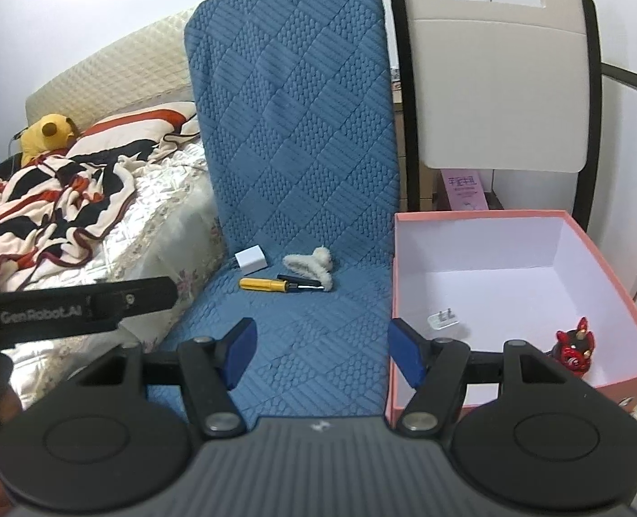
Q1. Where in the image can you see a white plug?
A1. (x=444, y=321)

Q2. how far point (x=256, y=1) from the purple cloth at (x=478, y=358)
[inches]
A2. Not in view

Q3. Find a fluffy white hair clip. Give the pixel, then the depth in inches.
A3. (x=312, y=263), 22.1 inches

Q4. Distance of the blue padded seat at (x=312, y=326) from the lens? [inches]
A4. 19.8 inches

